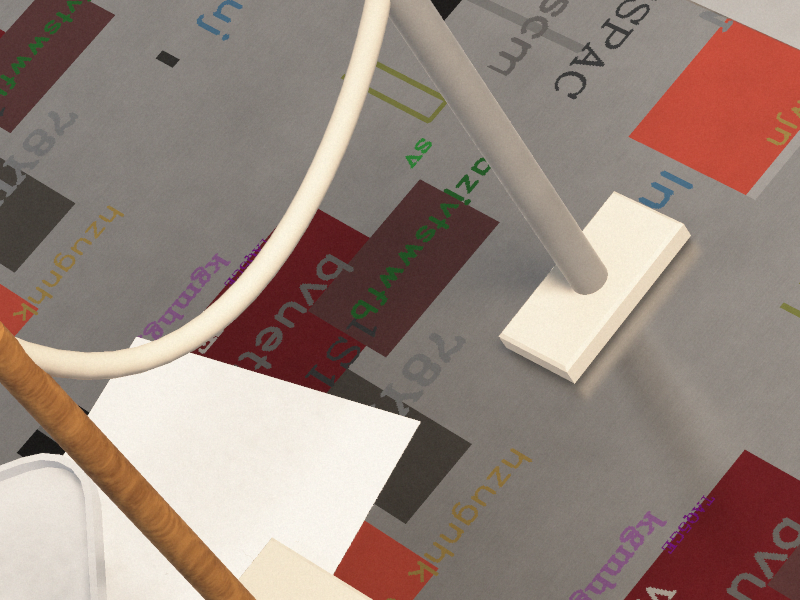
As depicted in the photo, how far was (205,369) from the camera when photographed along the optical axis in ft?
6.083

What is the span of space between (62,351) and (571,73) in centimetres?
46.0

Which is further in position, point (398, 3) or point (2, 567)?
point (2, 567)

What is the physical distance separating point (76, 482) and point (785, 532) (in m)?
0.423

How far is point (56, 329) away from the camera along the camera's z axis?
1.920 metres

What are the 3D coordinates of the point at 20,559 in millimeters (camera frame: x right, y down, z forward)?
(-208, 142, 1829)

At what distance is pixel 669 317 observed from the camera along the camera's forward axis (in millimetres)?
1739

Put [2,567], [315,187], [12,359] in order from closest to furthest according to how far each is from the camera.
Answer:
[12,359], [315,187], [2,567]

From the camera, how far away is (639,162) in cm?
180.7

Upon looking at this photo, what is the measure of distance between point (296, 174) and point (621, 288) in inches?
9.86

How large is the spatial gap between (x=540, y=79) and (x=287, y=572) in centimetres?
33.0

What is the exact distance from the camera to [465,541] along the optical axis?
1713 millimetres

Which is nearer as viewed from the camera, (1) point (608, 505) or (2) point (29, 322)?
(1) point (608, 505)

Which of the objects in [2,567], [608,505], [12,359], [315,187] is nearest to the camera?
[12,359]

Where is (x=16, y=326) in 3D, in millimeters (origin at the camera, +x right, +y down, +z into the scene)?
(-223, 15, 1935)

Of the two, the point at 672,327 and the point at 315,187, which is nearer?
the point at 315,187

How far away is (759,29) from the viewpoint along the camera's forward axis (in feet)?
9.536

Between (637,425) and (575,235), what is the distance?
0.337 ft

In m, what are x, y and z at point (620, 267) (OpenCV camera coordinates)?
(0.116, -0.017, 1.751)

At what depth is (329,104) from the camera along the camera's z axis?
1.929 meters

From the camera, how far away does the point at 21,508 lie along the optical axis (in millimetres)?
1849

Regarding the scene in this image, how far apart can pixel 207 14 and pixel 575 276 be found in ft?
1.255

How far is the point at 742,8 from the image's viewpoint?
2.929 metres
